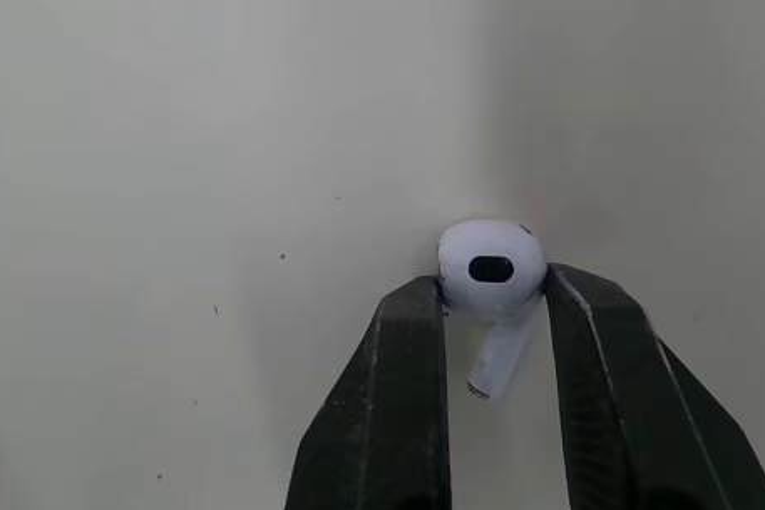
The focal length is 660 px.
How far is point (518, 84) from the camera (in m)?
0.095
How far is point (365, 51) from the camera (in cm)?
9.5
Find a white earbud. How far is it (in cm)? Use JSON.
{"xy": [492, 265], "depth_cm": 9.5}
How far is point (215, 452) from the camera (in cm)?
11.6
